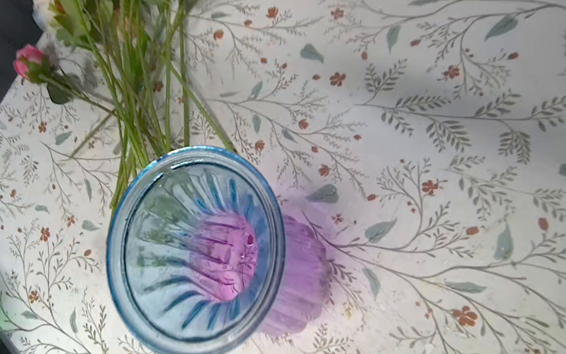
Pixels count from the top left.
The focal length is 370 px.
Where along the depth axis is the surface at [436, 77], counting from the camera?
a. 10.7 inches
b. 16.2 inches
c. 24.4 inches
b. 16.2 inches
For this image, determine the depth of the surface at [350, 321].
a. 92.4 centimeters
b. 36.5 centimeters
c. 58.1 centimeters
b. 36.5 centimeters
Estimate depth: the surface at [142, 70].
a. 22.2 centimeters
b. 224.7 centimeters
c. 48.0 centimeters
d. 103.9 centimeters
c. 48.0 centimeters
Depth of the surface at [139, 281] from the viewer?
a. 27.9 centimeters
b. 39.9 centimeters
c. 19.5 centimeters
c. 19.5 centimeters
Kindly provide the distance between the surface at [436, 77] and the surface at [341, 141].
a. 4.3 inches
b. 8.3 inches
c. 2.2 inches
a. 4.3 inches
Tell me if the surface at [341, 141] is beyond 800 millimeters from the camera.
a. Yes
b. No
b. No
